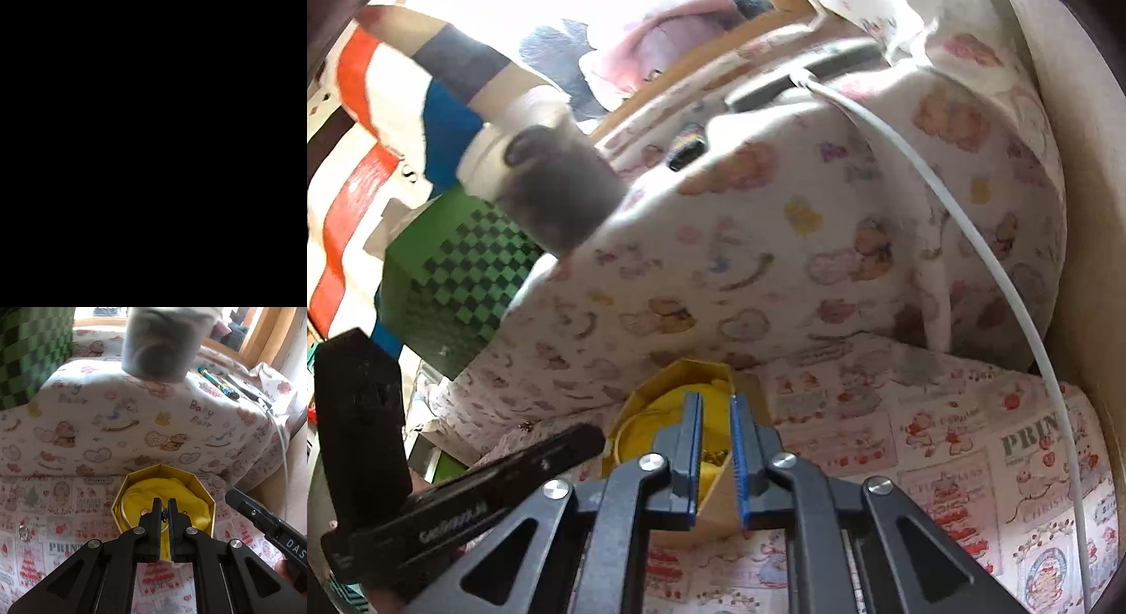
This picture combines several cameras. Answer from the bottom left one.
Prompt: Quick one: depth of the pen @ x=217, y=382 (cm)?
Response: 16.3 centimeters

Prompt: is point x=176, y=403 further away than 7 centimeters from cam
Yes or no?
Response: Yes

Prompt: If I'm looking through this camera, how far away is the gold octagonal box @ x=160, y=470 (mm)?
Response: 202 millimeters

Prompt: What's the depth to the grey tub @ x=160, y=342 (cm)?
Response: 9.6 centimeters

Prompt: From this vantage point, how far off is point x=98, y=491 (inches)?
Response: 7.6 inches

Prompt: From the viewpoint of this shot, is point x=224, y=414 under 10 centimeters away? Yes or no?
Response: No

